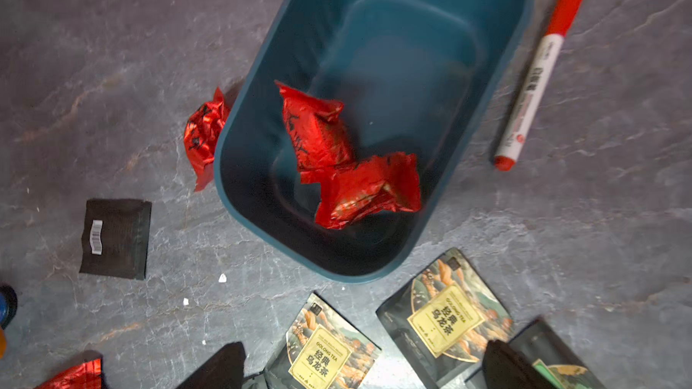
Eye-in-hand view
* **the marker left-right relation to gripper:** right
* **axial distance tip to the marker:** 190 mm
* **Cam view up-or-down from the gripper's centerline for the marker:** up
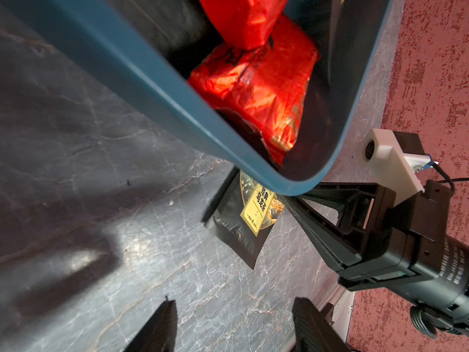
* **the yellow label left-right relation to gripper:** right
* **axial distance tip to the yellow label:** 81 mm
